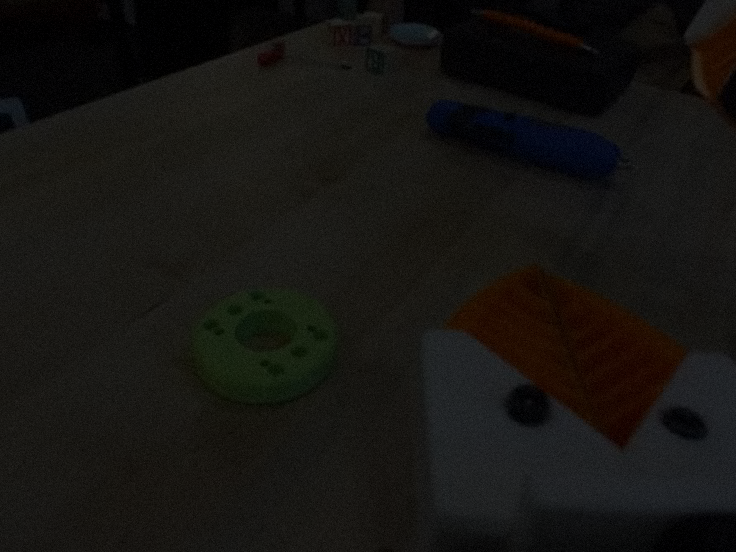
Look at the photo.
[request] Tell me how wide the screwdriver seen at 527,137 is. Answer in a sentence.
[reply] A gripper closing on the screwdriver seen at 527,137 needs an opening of about 4.6 cm.
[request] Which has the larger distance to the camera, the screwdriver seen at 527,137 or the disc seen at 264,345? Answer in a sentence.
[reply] Of the screwdriver seen at 527,137 and the disc seen at 264,345, the one with the larger depth is the screwdriver.
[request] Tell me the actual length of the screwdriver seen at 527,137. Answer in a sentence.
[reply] Judging from the image, the screwdriver seen at 527,137 is about 20.8 cm long.
